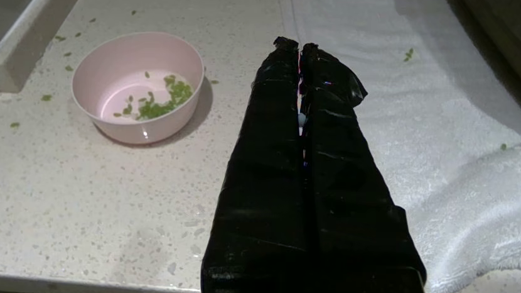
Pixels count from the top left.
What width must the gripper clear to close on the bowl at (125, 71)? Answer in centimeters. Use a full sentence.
The estimated width of the bowl at (125, 71) is 11.6 centimeters.
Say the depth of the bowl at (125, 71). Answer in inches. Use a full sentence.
From the viewpoint of this photo, the bowl at (125, 71) is 16.6 inches away.
